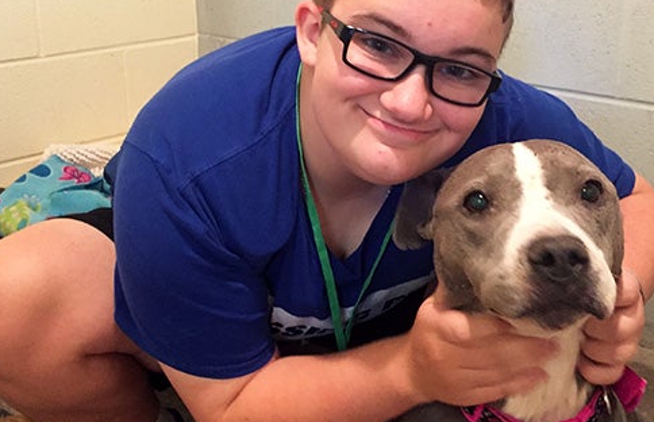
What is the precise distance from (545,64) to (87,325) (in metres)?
1.22

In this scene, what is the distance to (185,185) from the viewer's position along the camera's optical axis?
47.2 inches

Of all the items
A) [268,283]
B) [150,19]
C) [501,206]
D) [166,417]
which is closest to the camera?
[501,206]

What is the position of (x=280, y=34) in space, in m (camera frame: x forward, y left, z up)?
(1.44, 0.07, 0.28)

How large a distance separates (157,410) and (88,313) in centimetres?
29

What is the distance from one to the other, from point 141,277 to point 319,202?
280mm

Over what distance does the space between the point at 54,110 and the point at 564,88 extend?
1.44m

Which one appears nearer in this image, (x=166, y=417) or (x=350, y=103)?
(x=350, y=103)

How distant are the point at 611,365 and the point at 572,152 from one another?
0.92 ft

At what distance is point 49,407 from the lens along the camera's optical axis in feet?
4.91

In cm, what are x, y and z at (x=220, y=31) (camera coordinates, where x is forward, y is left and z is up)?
(283, 33, 56)

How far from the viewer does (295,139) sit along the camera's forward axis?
126 cm

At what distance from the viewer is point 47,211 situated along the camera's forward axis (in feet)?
7.27

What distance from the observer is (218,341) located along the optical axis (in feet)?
4.07

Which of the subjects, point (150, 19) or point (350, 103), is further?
point (150, 19)

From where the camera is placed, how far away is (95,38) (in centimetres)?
264

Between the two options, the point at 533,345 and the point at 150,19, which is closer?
the point at 533,345

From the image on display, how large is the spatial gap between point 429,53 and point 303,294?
0.41 meters

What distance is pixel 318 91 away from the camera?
119cm

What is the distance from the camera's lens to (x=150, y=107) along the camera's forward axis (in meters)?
1.29

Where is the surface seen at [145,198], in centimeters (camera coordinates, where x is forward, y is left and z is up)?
(120, 24, 2)

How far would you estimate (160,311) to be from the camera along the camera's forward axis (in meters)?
1.23

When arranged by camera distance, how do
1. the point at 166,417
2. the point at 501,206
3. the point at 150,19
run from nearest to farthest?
the point at 501,206 → the point at 166,417 → the point at 150,19
